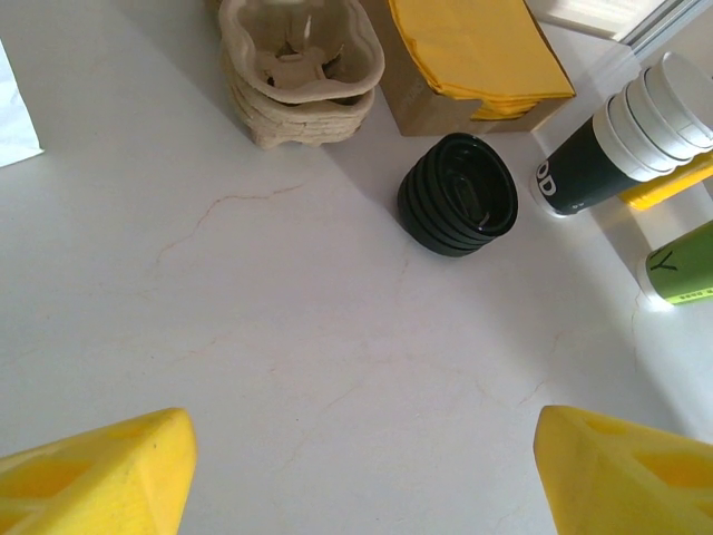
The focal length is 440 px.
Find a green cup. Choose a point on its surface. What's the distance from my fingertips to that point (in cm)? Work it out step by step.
Where the fingertips would meet: at (364, 430), depth ≈ 9.4 cm
Green cup: at (676, 272), depth ≈ 44.8 cm
Forward = object depth − fingertip depth = 44.8 − 9.4 = 35.4 cm
Right of the fingertips ≈ 32.9 cm
Down from the fingertips ≈ -2.9 cm
Distance = √(forward² + right² + down²) = √(35.4² + 32.9² + (-2.9)²) = 48.4 cm
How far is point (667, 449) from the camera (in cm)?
7.0
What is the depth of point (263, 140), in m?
0.339
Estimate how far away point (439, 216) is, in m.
0.336
